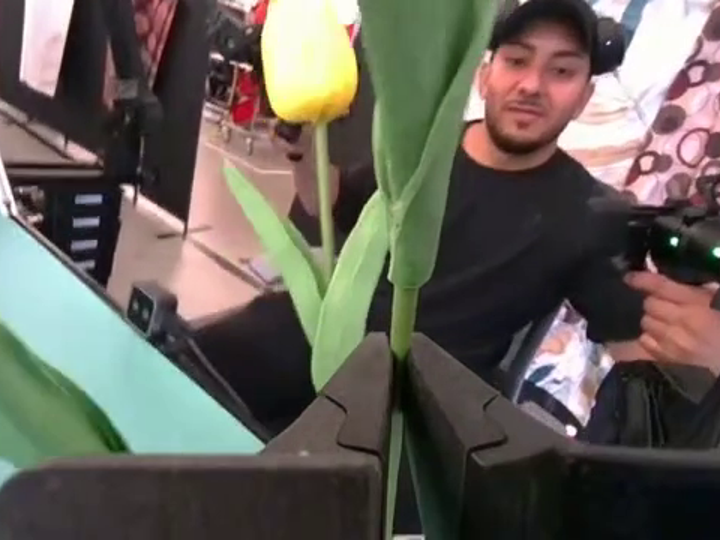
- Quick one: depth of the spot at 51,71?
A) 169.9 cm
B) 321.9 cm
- B)
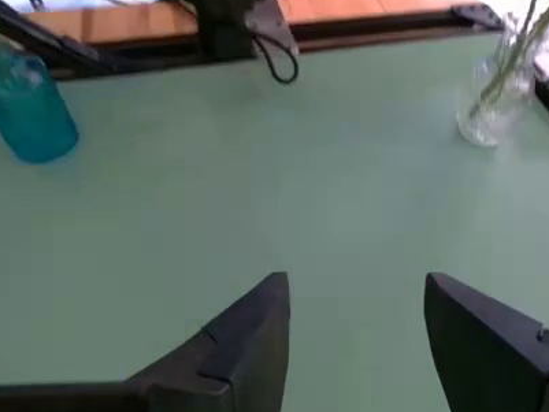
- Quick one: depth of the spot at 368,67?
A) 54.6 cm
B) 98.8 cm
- A)
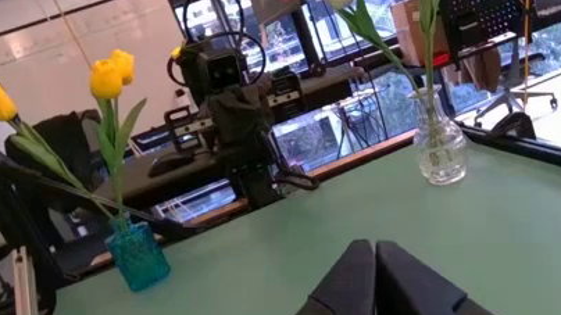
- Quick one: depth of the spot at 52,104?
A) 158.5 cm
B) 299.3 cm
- B)
